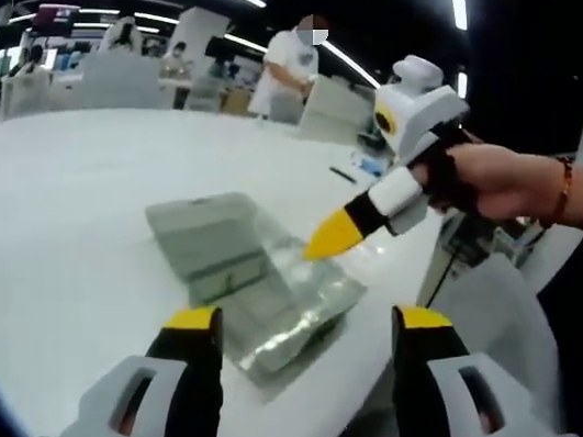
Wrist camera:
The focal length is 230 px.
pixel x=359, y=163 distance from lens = 1.10 m
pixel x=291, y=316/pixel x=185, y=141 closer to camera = Pixel x=291, y=316
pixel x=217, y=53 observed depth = 2.96 m
